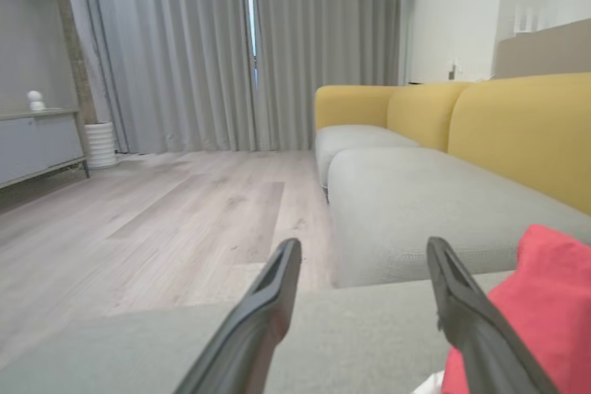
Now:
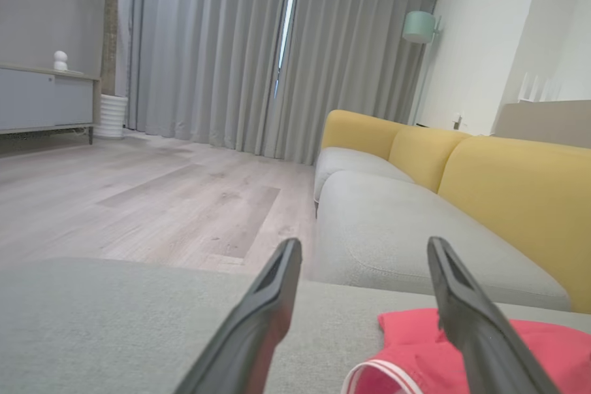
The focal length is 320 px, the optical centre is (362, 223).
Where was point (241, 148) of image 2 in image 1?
[236, 147]
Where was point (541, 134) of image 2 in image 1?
[548, 66]
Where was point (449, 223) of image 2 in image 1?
[472, 183]
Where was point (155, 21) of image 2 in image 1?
[118, 37]
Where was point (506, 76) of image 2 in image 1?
[496, 10]
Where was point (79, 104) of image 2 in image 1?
[65, 140]
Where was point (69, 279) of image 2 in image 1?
[90, 356]
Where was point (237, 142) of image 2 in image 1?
[230, 142]
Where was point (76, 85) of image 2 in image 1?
[57, 122]
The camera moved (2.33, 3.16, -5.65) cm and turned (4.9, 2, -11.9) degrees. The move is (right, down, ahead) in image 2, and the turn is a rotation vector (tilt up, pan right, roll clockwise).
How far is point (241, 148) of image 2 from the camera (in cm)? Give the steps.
Match in image 1: (236, 147)
Lens distortion: small
Without the rotation = (236, 147) rotated by (-4.9, -2, 11.9) degrees = (241, 149)
Disparity in y = 149 - 148 = 1 px, too small to triangulate
Estimated depth ~ 348.5 cm
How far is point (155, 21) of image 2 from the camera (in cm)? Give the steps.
Match in image 1: (118, 37)
Lens distortion: too large to triangulate
Estimated depth ~ 299.9 cm
